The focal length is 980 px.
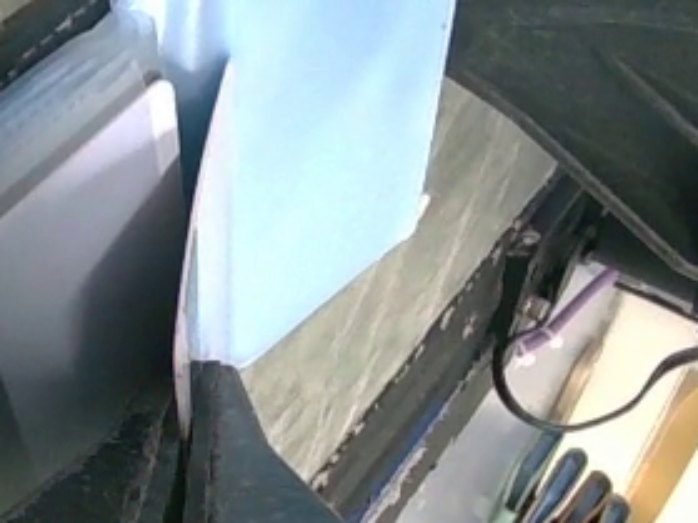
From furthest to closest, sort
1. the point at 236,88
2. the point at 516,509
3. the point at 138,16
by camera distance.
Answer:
the point at 516,509 → the point at 236,88 → the point at 138,16

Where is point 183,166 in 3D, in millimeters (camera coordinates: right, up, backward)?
(-23, 13, -136)

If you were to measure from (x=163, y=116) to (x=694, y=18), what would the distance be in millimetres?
102

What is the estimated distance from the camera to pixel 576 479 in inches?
32.04

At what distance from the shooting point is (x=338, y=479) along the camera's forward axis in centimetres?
31.5

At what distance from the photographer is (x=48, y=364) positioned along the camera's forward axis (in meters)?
0.12

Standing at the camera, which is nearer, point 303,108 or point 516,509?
point 303,108

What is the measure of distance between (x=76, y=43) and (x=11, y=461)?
0.05 m

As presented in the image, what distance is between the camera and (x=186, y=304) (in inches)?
5.39

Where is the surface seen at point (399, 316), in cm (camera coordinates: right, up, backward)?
(1.4, -1.7, -29.9)

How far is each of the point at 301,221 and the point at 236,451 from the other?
0.252 ft

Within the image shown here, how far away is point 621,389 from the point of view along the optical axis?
0.93 m

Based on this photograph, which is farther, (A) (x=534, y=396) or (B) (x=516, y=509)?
(B) (x=516, y=509)

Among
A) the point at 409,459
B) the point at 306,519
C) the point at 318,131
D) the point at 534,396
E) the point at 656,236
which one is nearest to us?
the point at 306,519

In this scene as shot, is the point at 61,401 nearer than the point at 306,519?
No

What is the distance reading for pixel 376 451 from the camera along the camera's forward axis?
1.120 ft

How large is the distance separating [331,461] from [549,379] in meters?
0.46

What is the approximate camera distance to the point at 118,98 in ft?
0.36

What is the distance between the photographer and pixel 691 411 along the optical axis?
3.167 ft

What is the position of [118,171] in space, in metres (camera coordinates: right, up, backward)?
(-0.027, 0.011, -0.115)

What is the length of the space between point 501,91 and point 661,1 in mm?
36

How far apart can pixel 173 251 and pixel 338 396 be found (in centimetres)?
15.2

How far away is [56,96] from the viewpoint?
4.17 inches
